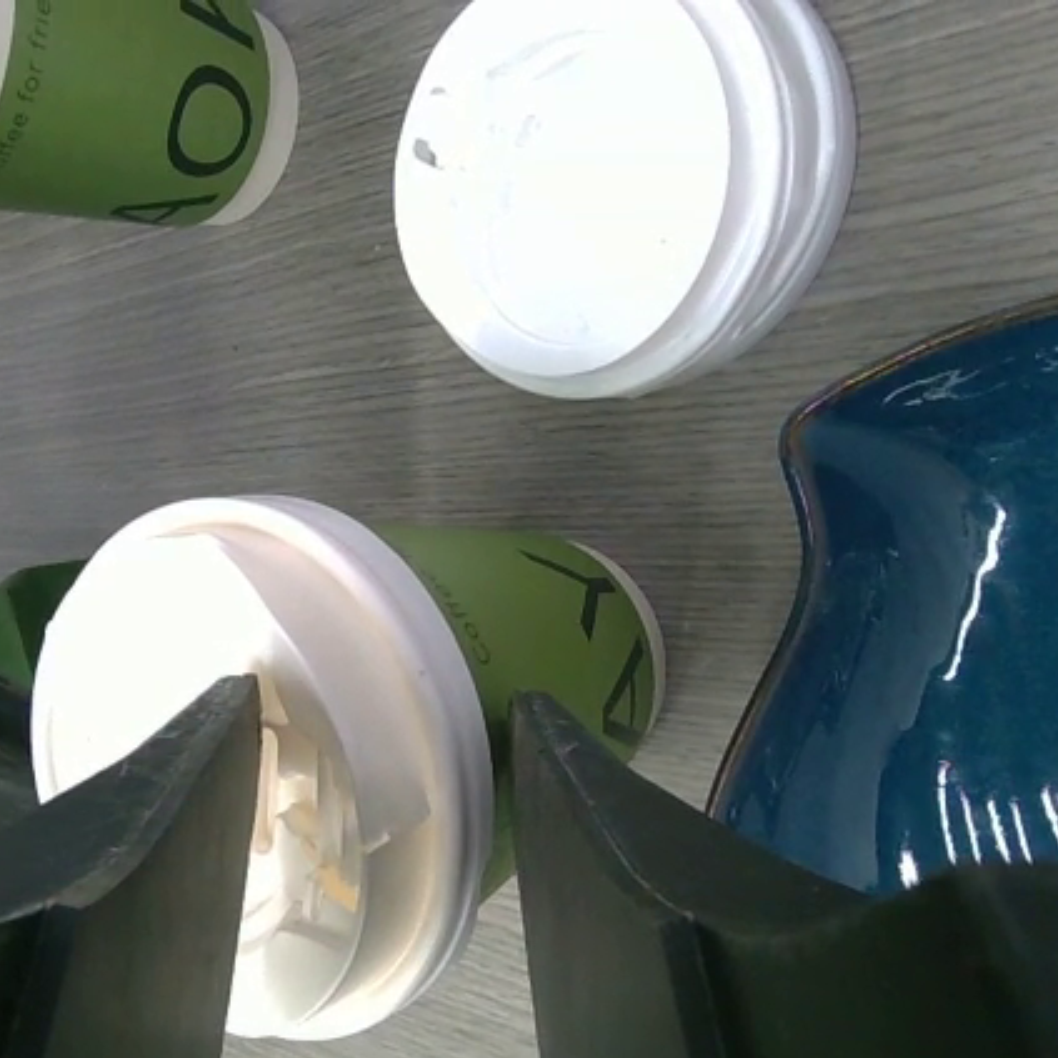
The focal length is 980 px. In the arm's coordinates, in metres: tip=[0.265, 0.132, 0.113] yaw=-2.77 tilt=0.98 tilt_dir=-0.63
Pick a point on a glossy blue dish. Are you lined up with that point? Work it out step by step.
Glossy blue dish: pixel (996, 651)
Where the gripper would land if it went straight down: (380, 717)
Offset right in the image ≈ 0.069 m
Offset up in the image ≈ 0.006 m
Image right, in the arm's axes = (cos(yaw), sin(yaw)) = (cos(-2.77), sin(-2.77)) = (-0.932, -0.363)
Image up, in the arm's axes = (-sin(yaw), cos(yaw)) = (0.363, -0.932)
Move = offset right * image right + offset up * image up = 0.069 * (-0.932, -0.363) + 0.006 * (0.363, -0.932) = (-0.062, -0.031) m
Target = tip + move = (0.265, 0.132) + (-0.062, -0.031) = (0.203, 0.101) m
Length of the move = sqrt((-0.062)^2 + (-0.031)^2) = 0.069 m
Lined up (within 0.02 m)? 0.069 >= 0.02, so no
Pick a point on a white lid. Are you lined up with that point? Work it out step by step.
White lid: pixel (346, 601)
Where the gripper would land if it went straight down: (380, 717)
Offset right in the image ≈ -0.001 m
Offset up in the image ≈ 0.017 m
Image right, in the arm's axes = (cos(yaw), sin(yaw)) = (cos(-2.77), sin(-2.77)) = (-0.932, -0.363)
Image up, in the arm's axes = (-sin(yaw), cos(yaw)) = (0.363, -0.932)
Move = offset right * image right + offset up * image up = -0.001 * (-0.932, -0.363) + 0.017 * (0.363, -0.932) = (0.007, -0.015) m
Target = tip + move = (0.265, 0.132) + (0.007, -0.015) = (0.272, 0.117) m
Length of the move = sqrt(0.007^2 + (-0.015)^2) = 0.017 m
Lined up (within 0.02 m)? 0.017 < 0.02, so yes
